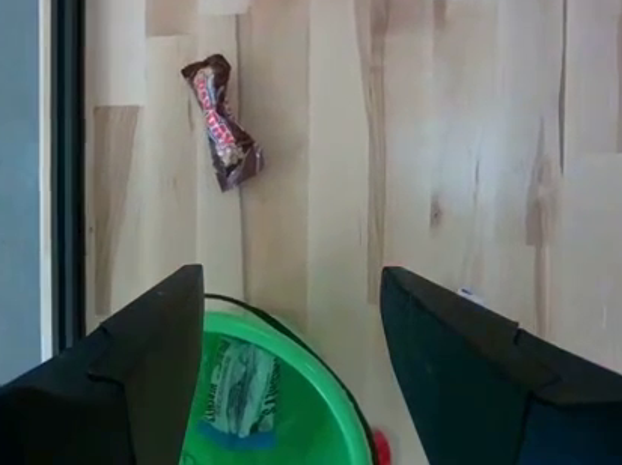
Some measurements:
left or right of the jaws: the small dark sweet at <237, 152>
Confirmed: left.
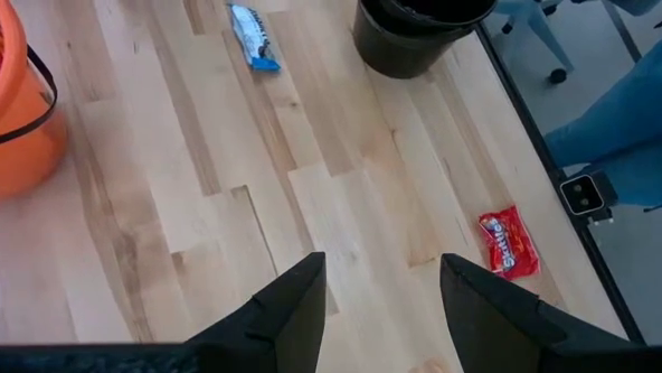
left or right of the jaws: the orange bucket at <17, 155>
Confirmed: left.
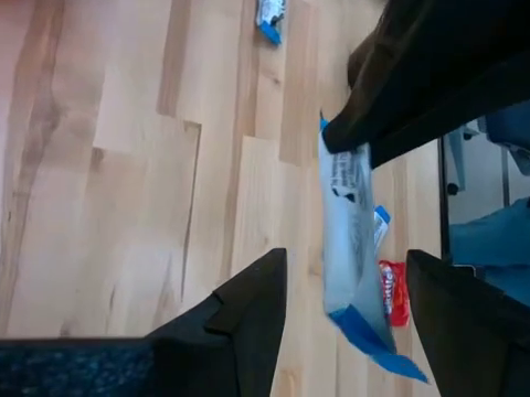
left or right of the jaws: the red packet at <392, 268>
Confirmed: right.
